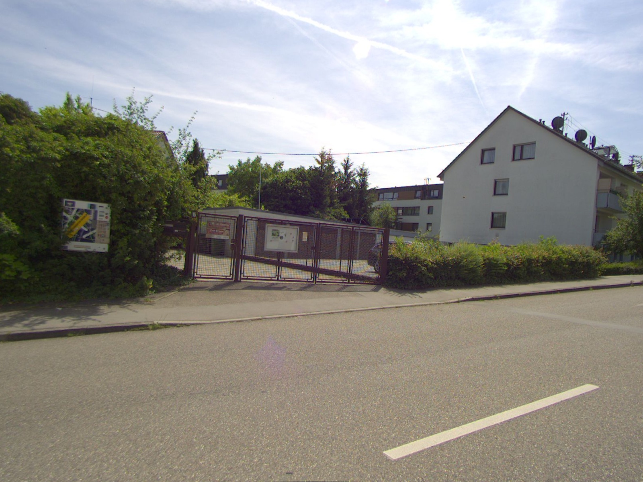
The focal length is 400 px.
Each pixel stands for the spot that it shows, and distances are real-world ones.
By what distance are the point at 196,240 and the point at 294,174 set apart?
26305 millimetres

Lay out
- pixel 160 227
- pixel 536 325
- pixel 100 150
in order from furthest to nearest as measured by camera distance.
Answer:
pixel 160 227 > pixel 100 150 > pixel 536 325

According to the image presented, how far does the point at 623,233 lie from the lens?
2229cm

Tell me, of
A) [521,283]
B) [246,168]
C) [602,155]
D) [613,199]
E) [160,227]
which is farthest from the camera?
[246,168]

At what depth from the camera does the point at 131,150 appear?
8884 millimetres

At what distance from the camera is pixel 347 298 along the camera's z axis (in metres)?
9.50

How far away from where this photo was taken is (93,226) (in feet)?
27.6

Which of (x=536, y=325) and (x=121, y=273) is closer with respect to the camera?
(x=536, y=325)

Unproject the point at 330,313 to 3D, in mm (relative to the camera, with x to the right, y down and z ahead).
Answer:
(186, 1464, 8305)

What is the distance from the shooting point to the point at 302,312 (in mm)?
8198

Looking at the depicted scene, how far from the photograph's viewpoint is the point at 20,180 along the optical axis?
786 cm

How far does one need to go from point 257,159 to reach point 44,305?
4134cm

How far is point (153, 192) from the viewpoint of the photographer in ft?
27.5

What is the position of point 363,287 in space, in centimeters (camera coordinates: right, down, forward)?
(115, 121, 1078)

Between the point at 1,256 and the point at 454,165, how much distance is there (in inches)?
1374

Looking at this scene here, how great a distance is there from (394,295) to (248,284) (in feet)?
12.3

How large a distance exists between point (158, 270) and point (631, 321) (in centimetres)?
1033

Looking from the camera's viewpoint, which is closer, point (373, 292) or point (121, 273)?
point (121, 273)

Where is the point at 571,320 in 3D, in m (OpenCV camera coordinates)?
(4.95, 1.51, 7.90)

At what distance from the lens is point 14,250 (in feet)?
25.4

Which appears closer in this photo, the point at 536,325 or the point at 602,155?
the point at 536,325

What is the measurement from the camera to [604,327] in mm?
7372

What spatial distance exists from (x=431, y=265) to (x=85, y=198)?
9.31 meters
